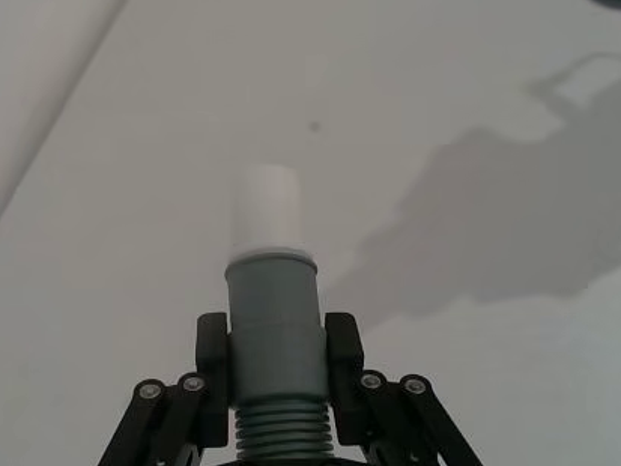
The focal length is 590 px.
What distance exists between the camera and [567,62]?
1.030ft

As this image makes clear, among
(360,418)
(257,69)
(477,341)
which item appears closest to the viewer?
(360,418)

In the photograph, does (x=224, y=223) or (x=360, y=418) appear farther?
(x=224, y=223)

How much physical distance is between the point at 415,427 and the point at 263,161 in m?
0.175

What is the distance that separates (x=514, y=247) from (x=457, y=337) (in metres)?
0.050

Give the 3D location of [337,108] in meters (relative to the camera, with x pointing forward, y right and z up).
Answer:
(0.298, 0.013, 0.061)

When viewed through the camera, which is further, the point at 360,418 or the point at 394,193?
the point at 394,193

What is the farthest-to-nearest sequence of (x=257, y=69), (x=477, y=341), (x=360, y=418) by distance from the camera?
1. (x=257, y=69)
2. (x=477, y=341)
3. (x=360, y=418)

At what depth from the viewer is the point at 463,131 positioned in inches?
11.40

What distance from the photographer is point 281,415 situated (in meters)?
0.134

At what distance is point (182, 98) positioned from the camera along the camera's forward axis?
0.303 m

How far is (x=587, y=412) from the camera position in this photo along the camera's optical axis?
0.217 m

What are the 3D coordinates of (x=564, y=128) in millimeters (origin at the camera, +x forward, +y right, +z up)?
(290, 118, 48)

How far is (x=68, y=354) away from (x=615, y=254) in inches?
8.91

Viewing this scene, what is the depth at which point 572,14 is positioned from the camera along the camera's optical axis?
0.334m

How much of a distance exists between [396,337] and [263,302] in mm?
101

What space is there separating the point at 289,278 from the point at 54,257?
14.8cm

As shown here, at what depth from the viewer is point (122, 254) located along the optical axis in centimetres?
25.2

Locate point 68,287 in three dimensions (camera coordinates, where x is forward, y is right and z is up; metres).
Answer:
(0.243, -0.103, -0.023)

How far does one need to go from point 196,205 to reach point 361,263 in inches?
3.10

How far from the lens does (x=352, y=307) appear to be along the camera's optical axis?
0.239 m

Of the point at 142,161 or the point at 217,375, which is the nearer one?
the point at 217,375

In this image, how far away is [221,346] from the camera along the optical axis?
143 mm
